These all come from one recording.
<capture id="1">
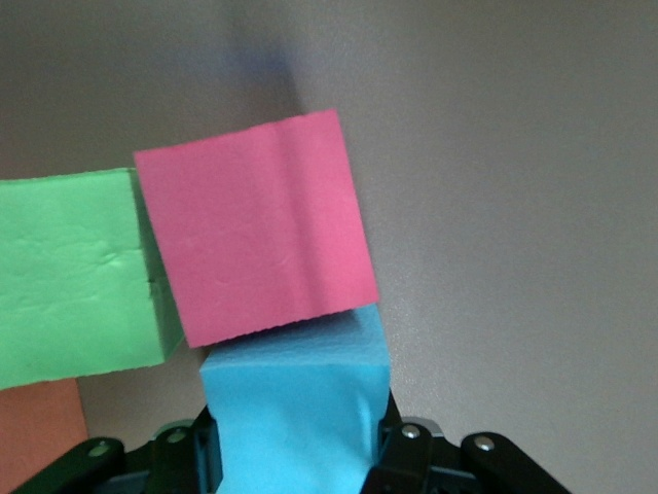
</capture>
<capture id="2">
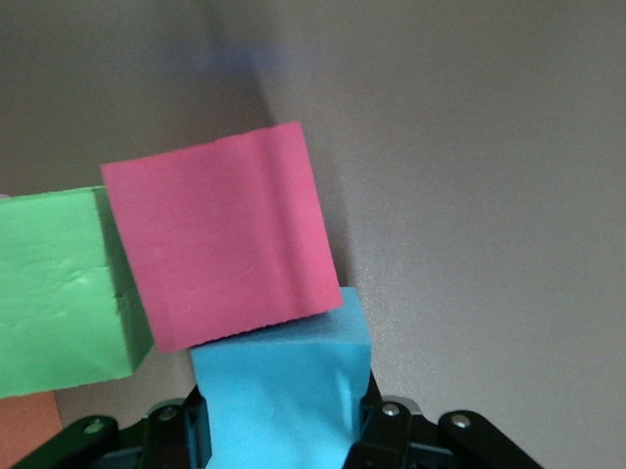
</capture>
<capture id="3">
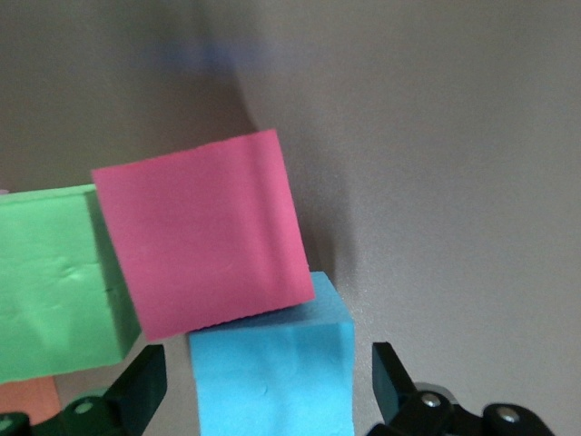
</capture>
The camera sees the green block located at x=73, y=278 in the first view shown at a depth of 107 mm.
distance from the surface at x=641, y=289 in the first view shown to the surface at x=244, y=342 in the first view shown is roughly 191 mm
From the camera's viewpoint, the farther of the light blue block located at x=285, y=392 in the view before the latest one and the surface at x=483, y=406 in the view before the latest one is the surface at x=483, y=406 in the view before the latest one.
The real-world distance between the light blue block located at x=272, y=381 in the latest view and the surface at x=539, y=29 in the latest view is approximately 209 mm.
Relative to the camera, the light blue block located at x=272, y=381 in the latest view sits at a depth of 123 mm.
